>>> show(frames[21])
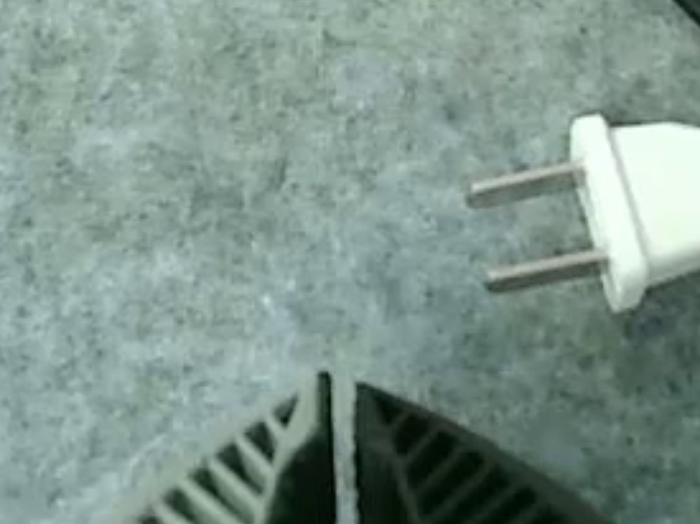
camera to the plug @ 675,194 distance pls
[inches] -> 5.0 inches.
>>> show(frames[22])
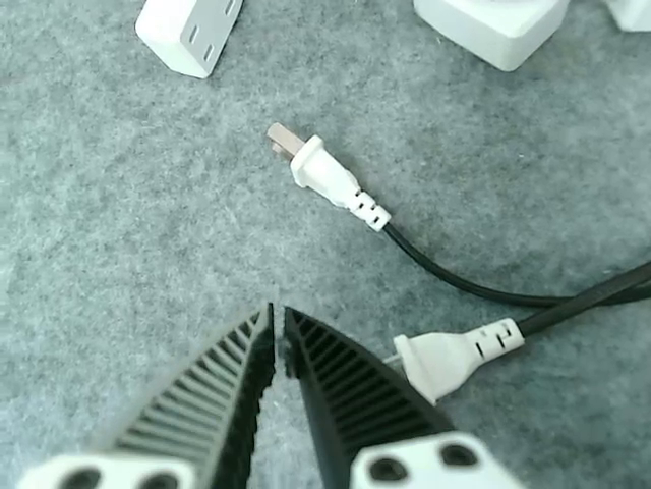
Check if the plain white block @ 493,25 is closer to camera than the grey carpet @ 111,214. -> Yes.
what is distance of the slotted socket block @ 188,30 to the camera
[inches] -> 5.8 inches.
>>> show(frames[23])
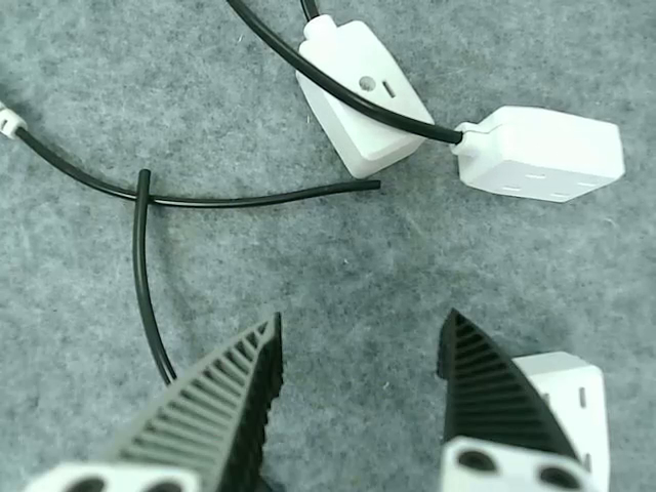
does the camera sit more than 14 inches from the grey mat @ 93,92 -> No.
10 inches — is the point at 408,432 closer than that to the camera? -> Yes.
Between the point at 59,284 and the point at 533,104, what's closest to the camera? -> The point at 59,284.
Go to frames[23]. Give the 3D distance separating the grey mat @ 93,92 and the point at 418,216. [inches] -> 4.5 inches.
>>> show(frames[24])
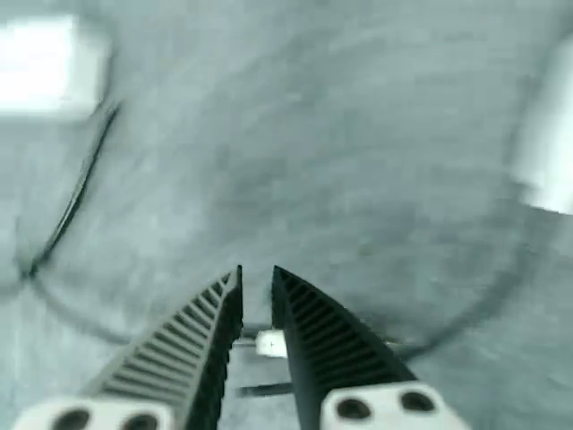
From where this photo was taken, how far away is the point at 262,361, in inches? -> 6.2 inches.
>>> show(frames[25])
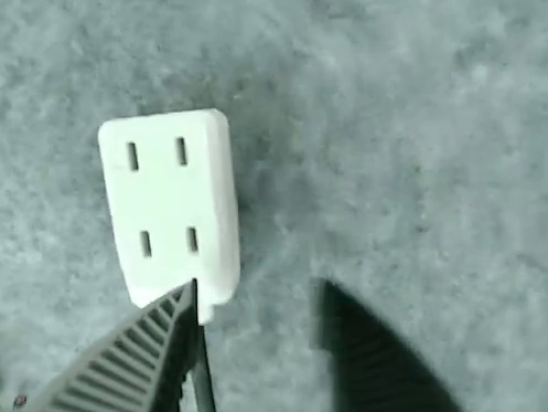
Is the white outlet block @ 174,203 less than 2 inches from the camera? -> No.
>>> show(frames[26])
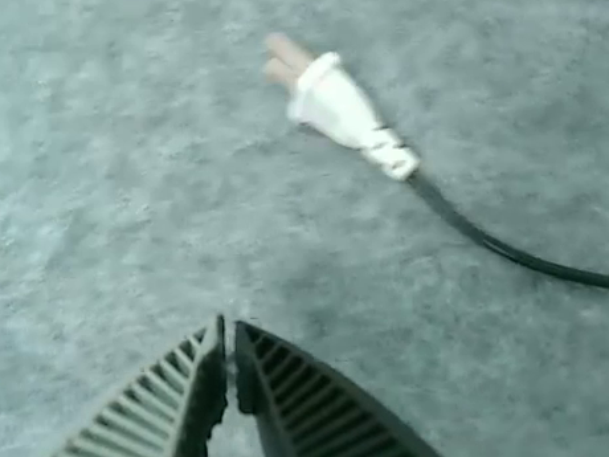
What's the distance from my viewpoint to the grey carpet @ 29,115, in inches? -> 6.9 inches.
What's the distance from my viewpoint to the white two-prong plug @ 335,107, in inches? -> 6.1 inches.
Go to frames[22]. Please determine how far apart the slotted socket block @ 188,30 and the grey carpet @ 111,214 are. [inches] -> 2.6 inches.
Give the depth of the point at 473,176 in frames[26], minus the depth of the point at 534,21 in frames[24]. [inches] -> 1.4 inches.
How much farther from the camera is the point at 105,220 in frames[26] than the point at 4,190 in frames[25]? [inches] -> 0.9 inches.
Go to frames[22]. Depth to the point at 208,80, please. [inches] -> 6.4 inches.
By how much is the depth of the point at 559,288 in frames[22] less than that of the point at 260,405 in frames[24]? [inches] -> 0.8 inches.
